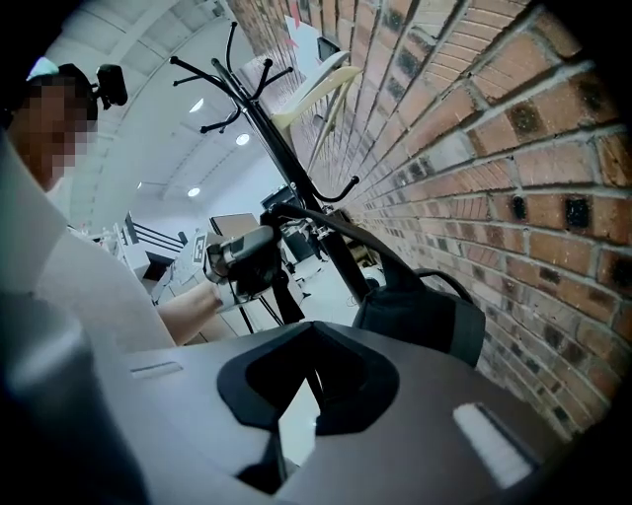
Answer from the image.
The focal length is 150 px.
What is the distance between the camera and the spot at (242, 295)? About 23 centimeters.
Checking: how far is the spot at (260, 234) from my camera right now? About 22 centimeters.
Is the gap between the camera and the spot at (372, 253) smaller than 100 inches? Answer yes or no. Yes.
